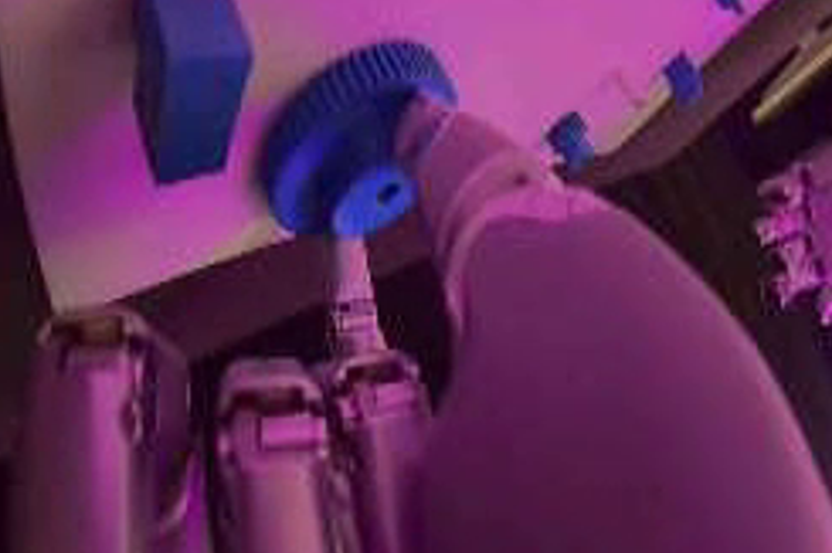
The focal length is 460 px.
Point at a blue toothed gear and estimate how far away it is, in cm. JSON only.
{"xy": [351, 134], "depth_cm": 10.9}
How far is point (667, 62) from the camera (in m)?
0.259
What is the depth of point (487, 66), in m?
0.142
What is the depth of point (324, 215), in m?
0.122
